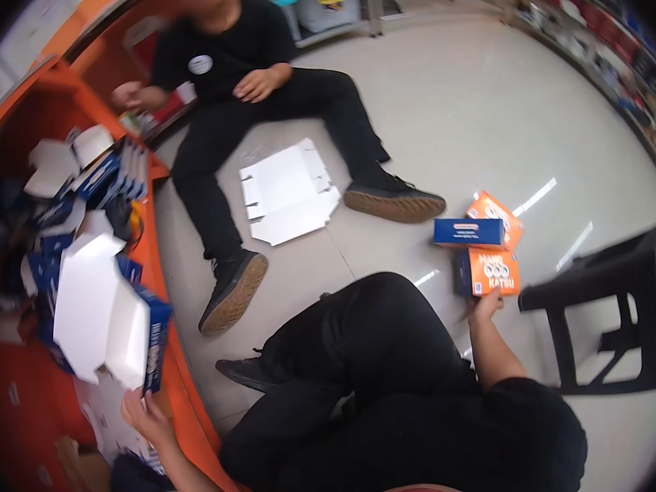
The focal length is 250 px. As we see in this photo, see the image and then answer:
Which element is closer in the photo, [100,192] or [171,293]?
[100,192]

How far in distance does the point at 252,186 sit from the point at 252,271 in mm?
326

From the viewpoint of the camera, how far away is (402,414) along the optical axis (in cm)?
33.9

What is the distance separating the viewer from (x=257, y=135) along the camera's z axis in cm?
93.8

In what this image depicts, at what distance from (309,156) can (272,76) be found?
312mm

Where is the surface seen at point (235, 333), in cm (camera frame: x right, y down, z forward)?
(-26.9, 25.0, 66.6)

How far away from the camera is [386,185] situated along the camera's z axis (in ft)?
2.212

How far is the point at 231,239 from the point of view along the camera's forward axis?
0.753 meters

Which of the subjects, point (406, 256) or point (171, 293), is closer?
point (406, 256)

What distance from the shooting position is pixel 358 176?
2.400ft

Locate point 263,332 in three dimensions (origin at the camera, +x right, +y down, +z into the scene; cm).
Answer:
(-17.6, 23.6, 65.2)

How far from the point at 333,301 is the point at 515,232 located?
1.813ft

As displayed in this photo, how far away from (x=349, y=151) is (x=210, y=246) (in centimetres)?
52.3

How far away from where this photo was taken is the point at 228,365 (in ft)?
1.865

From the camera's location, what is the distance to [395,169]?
1.618 metres

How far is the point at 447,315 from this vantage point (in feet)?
1.925

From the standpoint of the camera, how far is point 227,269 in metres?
0.643

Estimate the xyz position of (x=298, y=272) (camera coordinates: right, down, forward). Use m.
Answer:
(-0.081, 0.074, 0.696)

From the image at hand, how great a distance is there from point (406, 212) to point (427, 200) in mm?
68

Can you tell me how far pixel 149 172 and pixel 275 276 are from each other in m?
0.662

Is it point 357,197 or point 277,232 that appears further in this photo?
point 277,232
